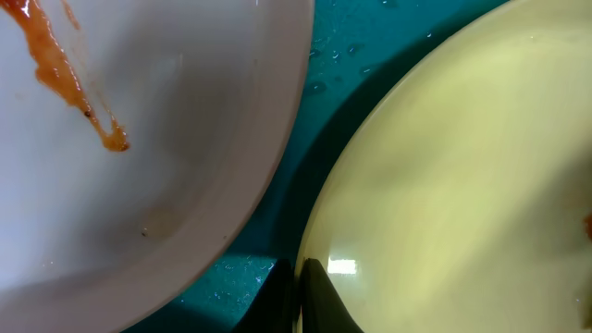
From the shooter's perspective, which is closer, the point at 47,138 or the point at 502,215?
the point at 47,138

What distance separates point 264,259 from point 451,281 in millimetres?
73

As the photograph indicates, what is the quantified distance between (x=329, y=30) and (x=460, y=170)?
0.211ft

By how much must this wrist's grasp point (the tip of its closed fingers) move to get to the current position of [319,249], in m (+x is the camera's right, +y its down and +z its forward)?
(0.008, -0.006, 0.006)

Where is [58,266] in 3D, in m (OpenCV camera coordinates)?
(-0.074, 0.031, 0.092)

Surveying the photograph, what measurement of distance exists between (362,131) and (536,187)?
0.072 metres

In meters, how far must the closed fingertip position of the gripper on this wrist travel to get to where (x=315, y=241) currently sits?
0.012

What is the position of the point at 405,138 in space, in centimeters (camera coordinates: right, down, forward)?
(3.5, -1.0, 9.8)

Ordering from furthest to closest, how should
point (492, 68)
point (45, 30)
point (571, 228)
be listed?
point (571, 228), point (492, 68), point (45, 30)

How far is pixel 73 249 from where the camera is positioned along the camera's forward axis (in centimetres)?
9.1

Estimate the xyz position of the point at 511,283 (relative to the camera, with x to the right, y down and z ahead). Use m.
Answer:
(0.086, 0.047, 0.120)

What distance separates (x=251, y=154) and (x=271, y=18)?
3.7 centimetres

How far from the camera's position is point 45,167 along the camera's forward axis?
3.26 inches

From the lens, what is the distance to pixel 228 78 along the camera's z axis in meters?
0.083

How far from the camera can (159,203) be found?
90mm

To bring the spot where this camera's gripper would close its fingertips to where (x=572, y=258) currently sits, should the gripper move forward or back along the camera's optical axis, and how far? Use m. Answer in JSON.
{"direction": "forward", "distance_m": 0.026}

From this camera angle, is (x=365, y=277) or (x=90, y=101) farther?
(x=365, y=277)

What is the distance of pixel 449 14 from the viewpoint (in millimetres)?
92

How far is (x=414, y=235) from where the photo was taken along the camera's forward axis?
0.108 metres

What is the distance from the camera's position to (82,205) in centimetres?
8.7

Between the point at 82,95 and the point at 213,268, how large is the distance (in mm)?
66

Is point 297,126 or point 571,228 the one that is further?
point 571,228

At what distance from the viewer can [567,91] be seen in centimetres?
10.1

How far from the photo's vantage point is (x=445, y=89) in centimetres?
9.4

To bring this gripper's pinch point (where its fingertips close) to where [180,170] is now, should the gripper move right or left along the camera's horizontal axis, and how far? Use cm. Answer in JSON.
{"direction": "left", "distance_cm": 3.3}

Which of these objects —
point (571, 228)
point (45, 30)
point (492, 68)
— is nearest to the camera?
point (45, 30)

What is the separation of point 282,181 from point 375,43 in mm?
52
